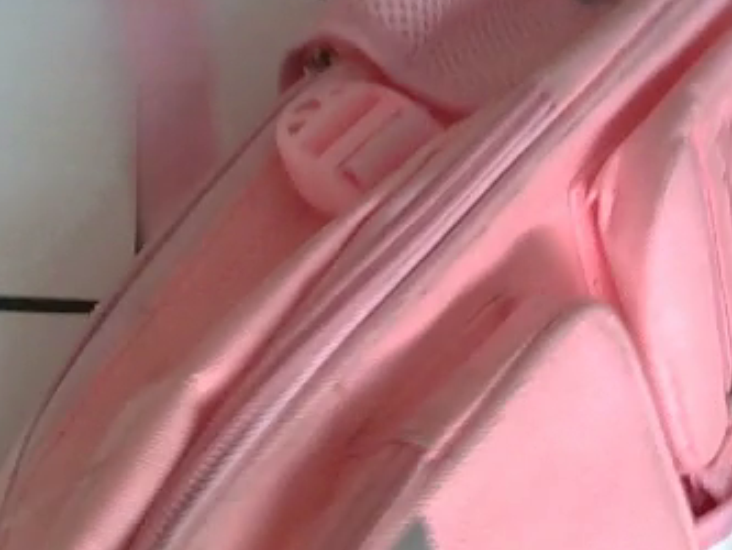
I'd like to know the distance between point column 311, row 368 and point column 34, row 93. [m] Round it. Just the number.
0.11
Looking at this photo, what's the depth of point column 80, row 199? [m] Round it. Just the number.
0.23
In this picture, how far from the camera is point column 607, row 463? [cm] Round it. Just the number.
21
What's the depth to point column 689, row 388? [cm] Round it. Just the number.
24
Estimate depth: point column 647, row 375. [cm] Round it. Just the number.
23
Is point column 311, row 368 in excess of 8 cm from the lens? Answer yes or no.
Yes.
